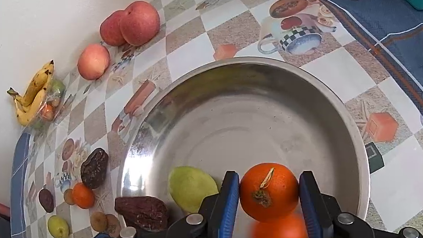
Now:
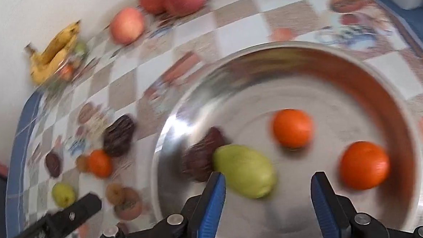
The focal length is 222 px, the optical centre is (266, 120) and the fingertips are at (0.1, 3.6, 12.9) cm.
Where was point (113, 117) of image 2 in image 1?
[90, 151]
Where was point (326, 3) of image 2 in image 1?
[268, 10]
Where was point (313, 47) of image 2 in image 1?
[248, 62]
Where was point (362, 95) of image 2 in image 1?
[301, 102]
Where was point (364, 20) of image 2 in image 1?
[307, 20]
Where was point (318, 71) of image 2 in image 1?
[257, 84]
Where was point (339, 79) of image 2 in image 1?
[278, 89]
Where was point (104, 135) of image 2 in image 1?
[82, 169]
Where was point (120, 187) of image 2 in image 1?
[102, 215]
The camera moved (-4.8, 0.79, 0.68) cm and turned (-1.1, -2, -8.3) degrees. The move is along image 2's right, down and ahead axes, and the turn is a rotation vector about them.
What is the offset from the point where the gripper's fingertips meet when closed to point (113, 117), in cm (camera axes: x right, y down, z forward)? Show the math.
Same point in image 1: (90, 151)
Lens distortion: too large to triangulate
Depth by eye ≈ 26.7 cm
Right of the camera ≈ -22.2 cm
Down from the camera ≈ -0.5 cm
Offset = (right, down, depth) - fingertips = (-22.2, -0.5, 26.7) - (0.1, 3.6, 12.9) = (-22.3, -4.1, 13.8) cm
If I closed now, would that point be between the fingertips? no
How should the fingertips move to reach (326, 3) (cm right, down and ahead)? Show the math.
Same point in image 1: (268, 10)
Lens distortion: too large to triangulate
Depth by eye ≈ 26.4 cm
Right of the camera ≈ 8.2 cm
Down from the camera ≈ -15.9 cm
Offset = (right, down, depth) - fingertips = (8.2, -15.9, 26.4) - (0.1, 3.6, 12.9) = (8.1, -19.5, 13.5) cm
If I closed now, would that point be between the fingertips? no
